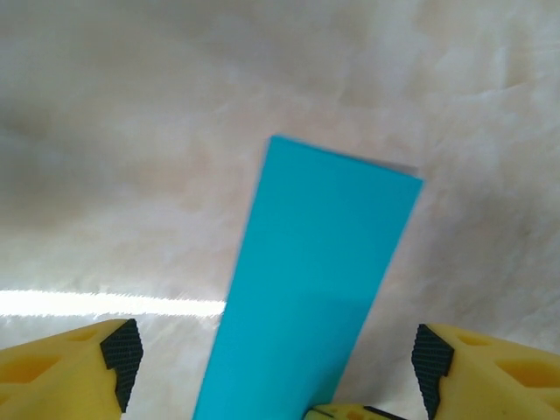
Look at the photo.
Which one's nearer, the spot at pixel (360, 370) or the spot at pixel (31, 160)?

The spot at pixel (31, 160).

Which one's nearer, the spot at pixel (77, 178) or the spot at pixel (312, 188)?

The spot at pixel (77, 178).

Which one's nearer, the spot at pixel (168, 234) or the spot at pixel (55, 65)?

The spot at pixel (55, 65).

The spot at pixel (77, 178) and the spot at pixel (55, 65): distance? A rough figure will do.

Approximately 4 cm.

